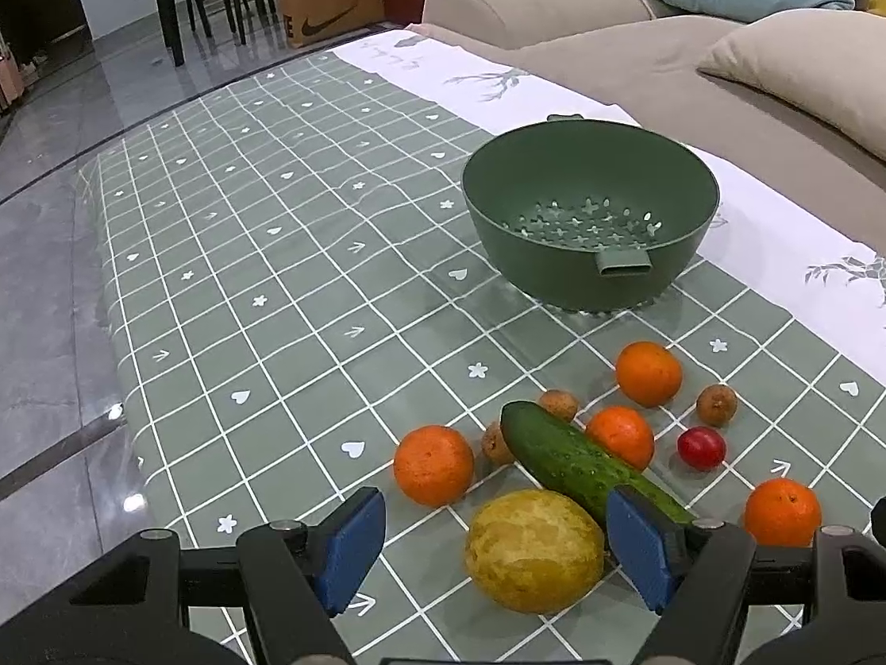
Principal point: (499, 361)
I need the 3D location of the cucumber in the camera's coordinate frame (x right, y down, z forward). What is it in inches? (1.2, 1.9, 12.0)
